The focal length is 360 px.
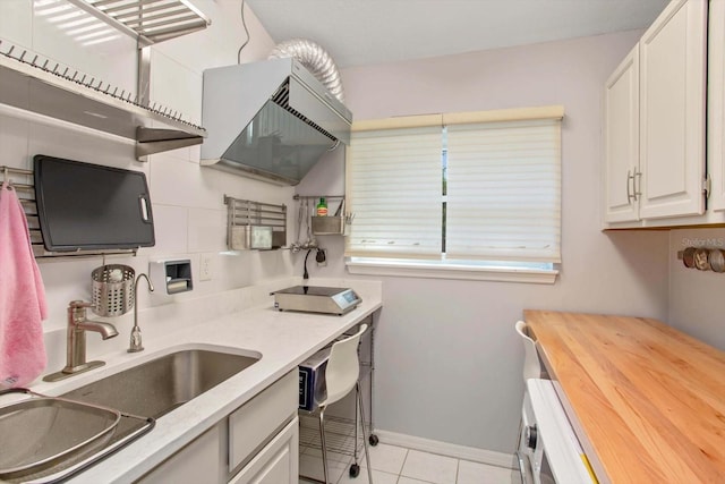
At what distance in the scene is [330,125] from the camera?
2.03 meters

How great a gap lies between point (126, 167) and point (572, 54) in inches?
89.9

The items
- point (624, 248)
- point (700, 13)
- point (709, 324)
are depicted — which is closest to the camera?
point (700, 13)

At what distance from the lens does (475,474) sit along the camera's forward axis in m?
2.00

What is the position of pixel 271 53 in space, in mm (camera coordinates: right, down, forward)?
(-502, -1036, 1991)

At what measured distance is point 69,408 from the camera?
840mm

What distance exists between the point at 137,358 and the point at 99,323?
22cm

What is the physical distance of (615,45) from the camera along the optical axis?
196 cm

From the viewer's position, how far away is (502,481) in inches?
76.8

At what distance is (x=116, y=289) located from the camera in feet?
3.74

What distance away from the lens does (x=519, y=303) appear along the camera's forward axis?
210 cm

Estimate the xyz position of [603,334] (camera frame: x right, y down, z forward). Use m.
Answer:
(1.07, 0.41, 1.60)

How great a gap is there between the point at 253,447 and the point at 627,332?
1640 millimetres

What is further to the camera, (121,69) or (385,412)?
(385,412)

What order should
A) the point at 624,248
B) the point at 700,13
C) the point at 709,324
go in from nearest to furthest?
the point at 700,13 → the point at 709,324 → the point at 624,248

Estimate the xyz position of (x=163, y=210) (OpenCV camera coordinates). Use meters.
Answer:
(-0.80, -0.13, 1.46)

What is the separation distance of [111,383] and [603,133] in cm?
246

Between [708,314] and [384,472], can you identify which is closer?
[708,314]

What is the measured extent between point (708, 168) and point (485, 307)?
126 centimetres

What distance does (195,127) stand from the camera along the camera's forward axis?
1.17 metres

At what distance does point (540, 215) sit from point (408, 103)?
3.46ft

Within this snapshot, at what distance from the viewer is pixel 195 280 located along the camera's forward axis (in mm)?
1632
